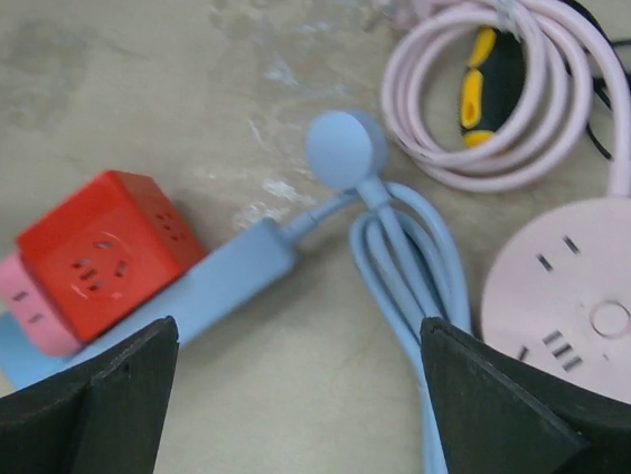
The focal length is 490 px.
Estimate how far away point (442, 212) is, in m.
0.253
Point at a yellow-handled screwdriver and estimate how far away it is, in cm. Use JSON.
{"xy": [492, 84], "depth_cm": 23.0}
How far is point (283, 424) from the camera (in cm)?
25.2
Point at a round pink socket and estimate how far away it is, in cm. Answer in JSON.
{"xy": [621, 305], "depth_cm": 19.7}
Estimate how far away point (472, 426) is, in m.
0.104
